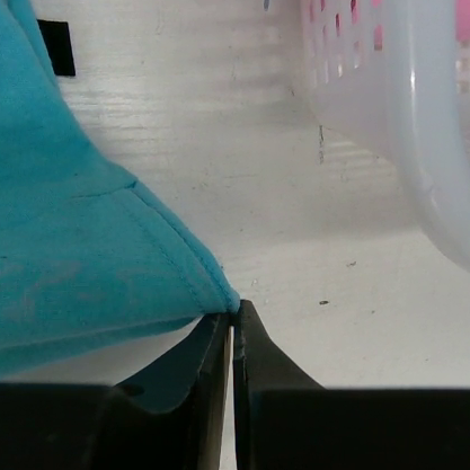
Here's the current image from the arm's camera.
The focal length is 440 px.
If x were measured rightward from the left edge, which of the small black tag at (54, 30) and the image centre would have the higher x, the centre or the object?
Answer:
the centre
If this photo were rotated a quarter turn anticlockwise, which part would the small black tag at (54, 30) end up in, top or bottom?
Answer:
bottom
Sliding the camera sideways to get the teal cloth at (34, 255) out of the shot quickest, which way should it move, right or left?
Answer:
right
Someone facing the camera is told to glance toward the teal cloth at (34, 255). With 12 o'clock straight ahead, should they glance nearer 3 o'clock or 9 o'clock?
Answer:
3 o'clock
